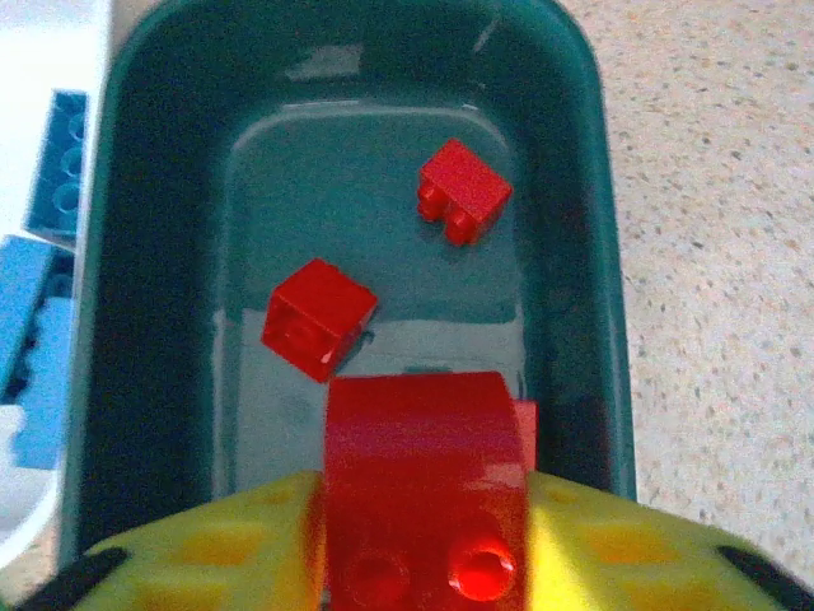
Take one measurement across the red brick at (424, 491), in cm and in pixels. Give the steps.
Physical size ≈ 3.2 cm
Opposite edges: (324, 491), (527, 491)
Size in pixels = 527 - 324 = 203 px
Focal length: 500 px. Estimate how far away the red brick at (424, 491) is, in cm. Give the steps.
Depth = focal length × physical size / size in pixels = 500 × 3.2 / 203 = 7.9 cm
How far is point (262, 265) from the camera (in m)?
0.22
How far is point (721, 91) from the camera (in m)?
0.23
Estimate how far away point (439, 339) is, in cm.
21.0
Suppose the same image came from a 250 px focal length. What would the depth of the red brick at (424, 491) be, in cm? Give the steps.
Depth = focal length × physical size / size in pixels = 250 × 3.2 / 203 = 3.9 cm
